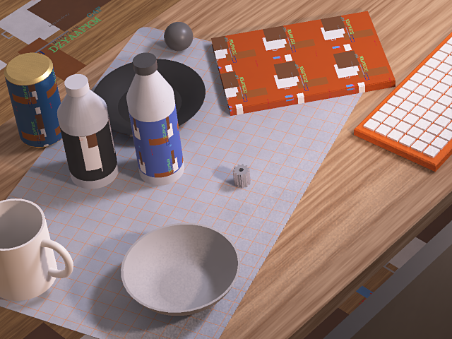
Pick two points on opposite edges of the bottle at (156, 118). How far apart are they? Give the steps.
Real size: about 6.0 cm
Edges: (130, 122), (176, 115)
Size in the image = sqrt((176 - 130)^2 + (122 - 115)^2) = 47 px
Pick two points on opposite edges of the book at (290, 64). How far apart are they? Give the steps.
Real size: about 23.6 cm
Edges: (220, 77), (382, 48)
Size in the image = sqrt((382 - 220)^2 + (77 - 48)^2) = 165 px
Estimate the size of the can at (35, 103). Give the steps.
Real size: about 13.2 cm
Edges: (24, 54), (46, 146)
Size in the image = sqrt((46 - 24)^2 + (146 - 54)^2) = 95 px
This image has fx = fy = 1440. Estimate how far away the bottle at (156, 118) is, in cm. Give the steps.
Depth = focal length * real size / size in the image = 1440 * 6.0 / 47 = 183.8 cm
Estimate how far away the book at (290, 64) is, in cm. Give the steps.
Depth = focal length * real size / size in the image = 1440 * 23.6 / 165 = 206.0 cm
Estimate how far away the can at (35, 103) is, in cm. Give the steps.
Depth = focal length * real size / size in the image = 1440 * 13.2 / 95 = 200.1 cm
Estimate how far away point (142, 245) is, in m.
1.794
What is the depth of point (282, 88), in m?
2.018
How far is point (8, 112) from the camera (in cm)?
314.0
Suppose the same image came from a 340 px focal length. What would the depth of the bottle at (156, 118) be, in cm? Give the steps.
Depth = focal length * real size / size in the image = 340 * 6.0 / 47 = 43.4 cm
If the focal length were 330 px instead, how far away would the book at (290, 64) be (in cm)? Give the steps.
Depth = focal length * real size / size in the image = 330 * 23.6 / 165 = 47.2 cm
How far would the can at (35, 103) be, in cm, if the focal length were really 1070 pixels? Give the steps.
Depth = focal length * real size / size in the image = 1070 * 13.2 / 95 = 148.7 cm
